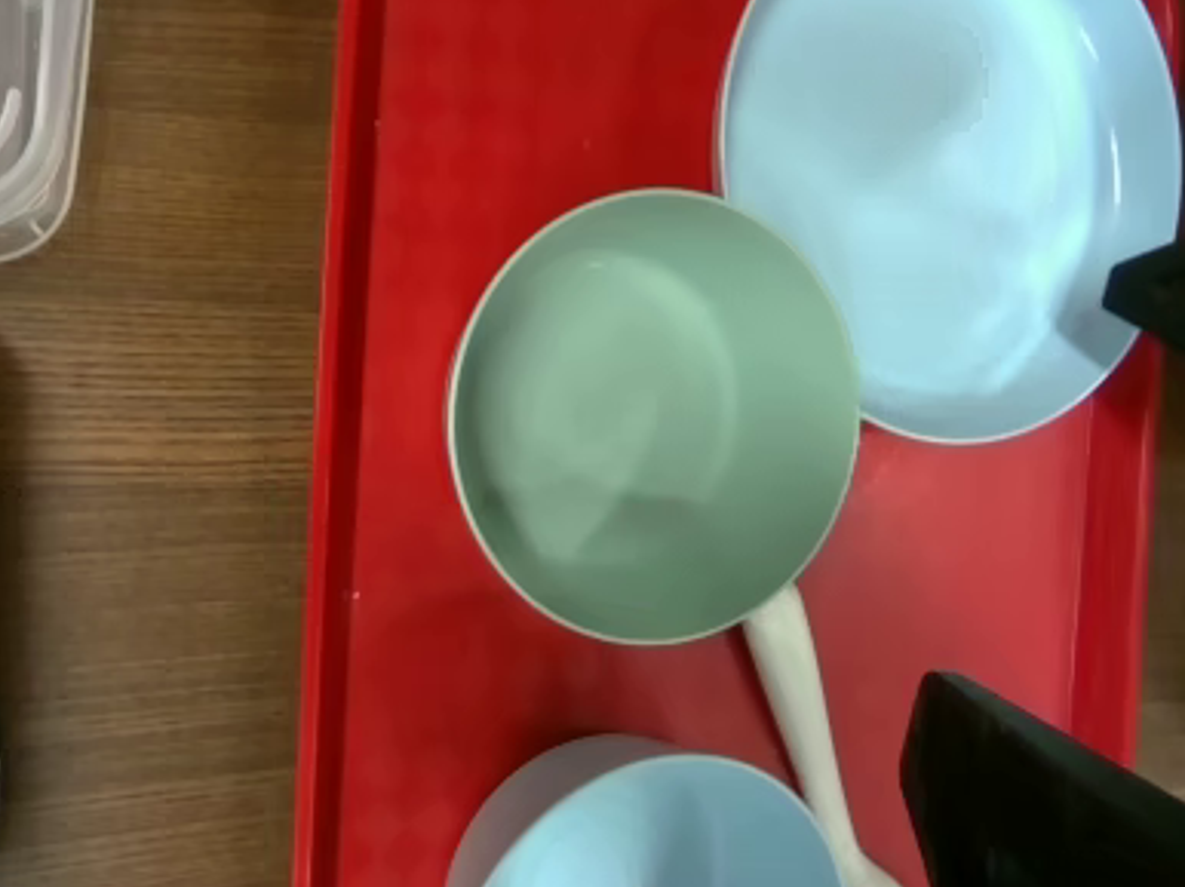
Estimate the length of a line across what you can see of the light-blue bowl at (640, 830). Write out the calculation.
Actual size ≈ 9.7 cm
Edge pixels: (468, 828), (818, 828)
Apparent size = 818 - 468 = 350 px
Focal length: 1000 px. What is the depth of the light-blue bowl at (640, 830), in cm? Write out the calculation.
Depth = focal length × actual size / apparent size = 1000 × 9.7 / 350 = 27.7 cm
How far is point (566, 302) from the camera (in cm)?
29.7
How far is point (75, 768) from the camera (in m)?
0.267
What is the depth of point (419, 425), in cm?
28.9
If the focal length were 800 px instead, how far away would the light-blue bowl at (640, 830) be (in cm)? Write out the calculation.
Depth = focal length × actual size / apparent size = 800 × 9.7 / 350 = 22.2 cm
